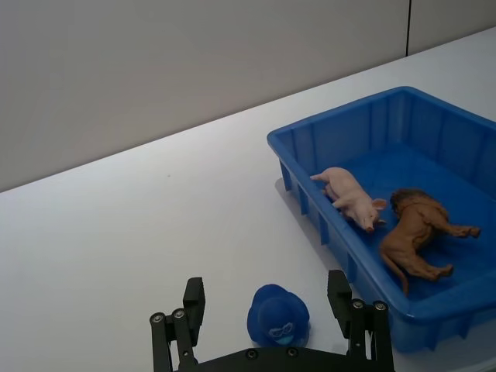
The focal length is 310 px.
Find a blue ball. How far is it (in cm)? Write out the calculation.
Location: (278, 315)
Edge pixels: (248, 315), (308, 315)
Size in pixels = 308 - 248 = 60 px
True size ≈ 4.3 cm
Distance from the camera = focal length * true size / size in pixels = 310 * 4.3 / 60 = 22.2 cm
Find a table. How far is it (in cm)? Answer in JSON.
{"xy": [117, 225], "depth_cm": 36.1}
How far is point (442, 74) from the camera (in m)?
0.496
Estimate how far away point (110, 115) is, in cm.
50.1
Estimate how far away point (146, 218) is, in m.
0.360
